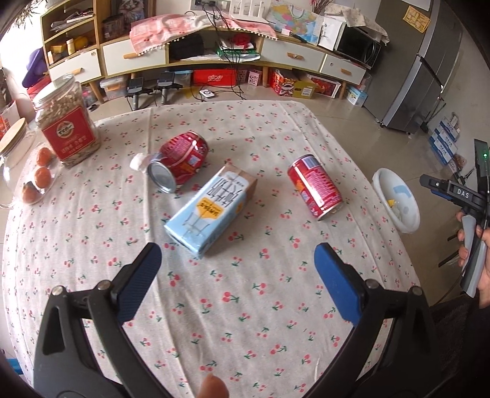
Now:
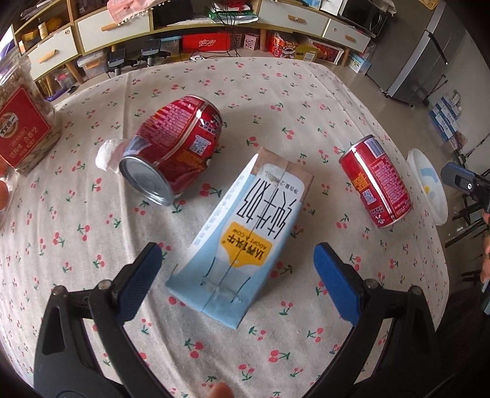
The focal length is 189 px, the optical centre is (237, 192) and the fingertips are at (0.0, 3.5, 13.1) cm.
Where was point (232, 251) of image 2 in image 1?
[201, 210]
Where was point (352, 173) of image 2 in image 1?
[294, 181]
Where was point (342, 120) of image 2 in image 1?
[302, 147]
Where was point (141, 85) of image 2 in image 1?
[160, 119]
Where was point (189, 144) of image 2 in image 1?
[187, 159]
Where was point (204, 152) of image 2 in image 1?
[196, 164]
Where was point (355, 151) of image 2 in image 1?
[295, 165]
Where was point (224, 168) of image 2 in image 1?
[207, 175]
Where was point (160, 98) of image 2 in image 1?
[173, 130]
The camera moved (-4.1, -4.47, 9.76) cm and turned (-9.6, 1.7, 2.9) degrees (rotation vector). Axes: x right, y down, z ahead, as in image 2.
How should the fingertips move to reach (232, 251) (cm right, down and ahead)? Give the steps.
Match in image 1: (201, 210)
Lens distortion: small
Without the rotation = (201, 210) rotated by (9.6, -1.7, -2.9) degrees = (195, 180)
Disparity in y = 180 - 251 = -71 px
Pixels from centre = 180 - 192 = -12 px
Depth = (focal length · move down - pixels from centre · move ahead) / disparity = (189 · (-4.47) - (-12) · 9.76) / (-71) = (-844.83 - (-117.12)) / (-71) = -727.71 / (-71) = 10.2 cm
Right of the camera = (x - centre x) · depth / focal length = (232 - 237) · 10.2 / 189 = -0.3 cm
Down from the camera = (y - centre y) · depth / focal length = (251 - 192) · 10.2 / 189 = 3.2 cm
From the fingertips = (right, down, depth) - fingertips = (-0.3, 3.2, 10.2) - (0.0, 3.5, 13.1) = (-0.3, -0.3, -2.9) cm
Would the fingertips close on that exact spot? maybe
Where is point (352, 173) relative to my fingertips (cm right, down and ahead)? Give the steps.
Match in image 1: (294, 181)
Lens distortion: too large to triangulate
Depth ≈ 16.1 cm
Right of the camera ≈ 11.4 cm
Down from the camera ≈ -1.9 cm
From the fingertips = (right, down, depth) - fingertips = (11.4, -1.9, 16.1) - (0.0, 3.5, 13.1) = (11.4, -5.4, 3.0) cm
Would the fingertips close on that exact spot? no
